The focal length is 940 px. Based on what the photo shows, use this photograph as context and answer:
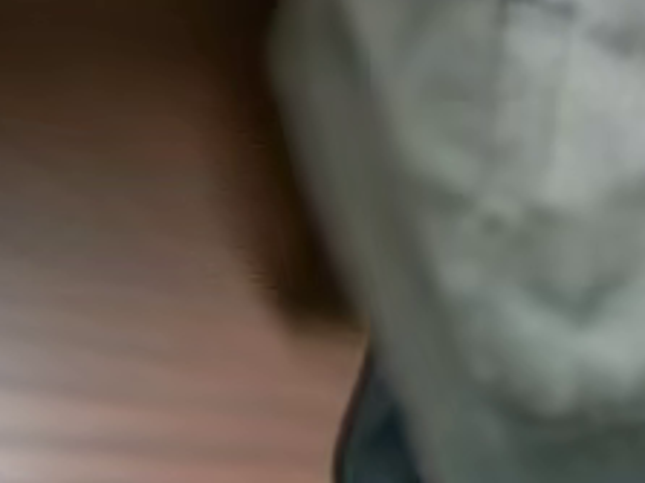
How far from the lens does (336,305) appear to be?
15.2cm

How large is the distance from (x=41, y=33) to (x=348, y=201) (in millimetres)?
47

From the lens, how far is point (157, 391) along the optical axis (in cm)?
14.2

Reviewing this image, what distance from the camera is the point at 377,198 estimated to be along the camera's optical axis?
0.464ft

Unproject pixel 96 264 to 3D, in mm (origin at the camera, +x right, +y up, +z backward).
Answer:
(-29, -3, -132)

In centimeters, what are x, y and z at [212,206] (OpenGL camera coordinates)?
(-1.5, 0.5, -13.7)

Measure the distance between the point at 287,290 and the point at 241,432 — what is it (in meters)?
0.024

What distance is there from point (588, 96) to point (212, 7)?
0.060 metres

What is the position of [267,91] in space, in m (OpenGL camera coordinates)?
(-0.007, 0.021, -0.135)

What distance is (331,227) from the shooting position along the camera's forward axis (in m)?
0.144

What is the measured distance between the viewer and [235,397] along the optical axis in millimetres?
149

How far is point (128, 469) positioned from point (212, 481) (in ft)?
0.046

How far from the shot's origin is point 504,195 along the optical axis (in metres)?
0.147

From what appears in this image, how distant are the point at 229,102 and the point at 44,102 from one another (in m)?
0.024

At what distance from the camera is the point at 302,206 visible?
0.471ft

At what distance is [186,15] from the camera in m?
0.127

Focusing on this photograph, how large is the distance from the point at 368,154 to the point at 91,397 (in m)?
0.052

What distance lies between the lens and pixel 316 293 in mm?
150
